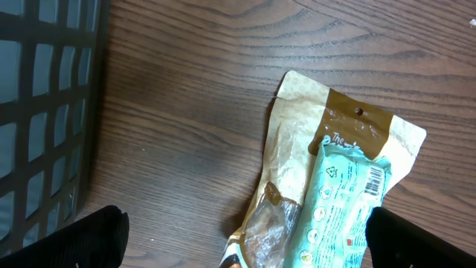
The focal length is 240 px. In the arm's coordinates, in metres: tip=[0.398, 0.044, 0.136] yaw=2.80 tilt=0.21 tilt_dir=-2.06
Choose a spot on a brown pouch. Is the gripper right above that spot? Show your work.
Brown pouch: at (317, 115)
Where the gripper would land: (233, 132)
Error right in the picture: about 0.074 m
Error up in the picture: about 0.020 m
Picture right, in the arm's axes = (cos(yaw), sin(yaw)) = (cos(2.80), sin(2.80)) = (-0.942, 0.335)
Picture up, in the arm's axes = (-sin(yaw), cos(yaw)) = (-0.335, -0.942)
Move = error right * picture right + error up * picture up = 0.074 * (-0.942, 0.335) + 0.020 * (-0.335, -0.942) = (-0.076, 0.006) m
New position = tip + move = (0.398, 0.044) + (-0.076, 0.006) = (0.322, 0.050) m
Length of the move = sqrt((-0.076)^2 + 0.006^2) = 0.076 m
Lined up (within 0.02 m)? 0.076 >= 0.02, so no
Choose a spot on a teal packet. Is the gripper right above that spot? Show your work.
Teal packet: at (351, 178)
Where the gripper would land: (233, 132)
Error right in the picture: about 0.100 m
Error up in the picture: about -0.029 m
Picture right, in the arm's axes = (cos(yaw), sin(yaw)) = (cos(2.80), sin(2.80)) = (-0.942, 0.335)
Picture up, in the arm's axes = (-sin(yaw), cos(yaw)) = (-0.335, -0.942)
Move = error right * picture right + error up * picture up = 0.100 * (-0.942, 0.335) + (-0.029) * (-0.335, -0.942) = (-0.084, 0.061) m
New position = tip + move = (0.398, 0.044) + (-0.084, 0.061) = (0.314, 0.105) m
Length of the move = sqrt((-0.084)^2 + 0.061^2) = 0.104 m
Lined up (within 0.02 m)? 0.104 >= 0.02, so no
